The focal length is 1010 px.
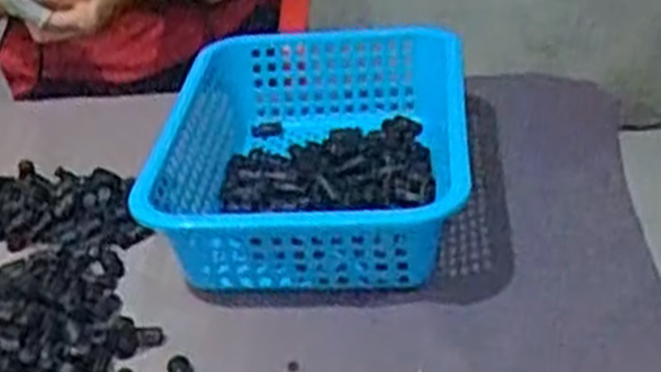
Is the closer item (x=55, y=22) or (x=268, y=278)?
(x=268, y=278)

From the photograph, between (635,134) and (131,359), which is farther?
(635,134)

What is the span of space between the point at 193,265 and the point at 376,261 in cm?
12.5

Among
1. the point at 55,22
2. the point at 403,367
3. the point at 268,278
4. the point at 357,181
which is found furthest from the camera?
the point at 55,22

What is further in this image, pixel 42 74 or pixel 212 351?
pixel 42 74

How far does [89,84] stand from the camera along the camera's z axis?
1184 mm

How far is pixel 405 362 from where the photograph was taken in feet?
2.01

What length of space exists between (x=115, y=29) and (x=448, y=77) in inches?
16.76

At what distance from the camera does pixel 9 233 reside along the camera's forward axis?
2.546ft

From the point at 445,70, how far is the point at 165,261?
11.16 inches

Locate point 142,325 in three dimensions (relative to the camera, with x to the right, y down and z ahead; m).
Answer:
(-0.124, 0.091, 0.666)

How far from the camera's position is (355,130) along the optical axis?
2.778 feet

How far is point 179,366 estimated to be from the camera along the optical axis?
0.63 meters

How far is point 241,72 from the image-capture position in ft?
2.90

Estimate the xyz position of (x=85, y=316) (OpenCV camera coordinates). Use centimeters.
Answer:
(-16.3, 8.7, 67.6)

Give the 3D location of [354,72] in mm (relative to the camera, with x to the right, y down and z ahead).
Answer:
(21, -99, 882)

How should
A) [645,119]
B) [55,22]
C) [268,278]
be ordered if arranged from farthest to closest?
1. [645,119]
2. [55,22]
3. [268,278]

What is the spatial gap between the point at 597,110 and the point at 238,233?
1.468 ft

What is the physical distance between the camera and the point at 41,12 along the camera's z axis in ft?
3.20

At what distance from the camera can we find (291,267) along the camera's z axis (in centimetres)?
67.4

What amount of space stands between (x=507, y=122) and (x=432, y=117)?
10.7 cm

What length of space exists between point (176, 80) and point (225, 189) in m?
0.39

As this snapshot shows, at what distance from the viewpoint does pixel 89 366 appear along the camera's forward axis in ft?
2.08
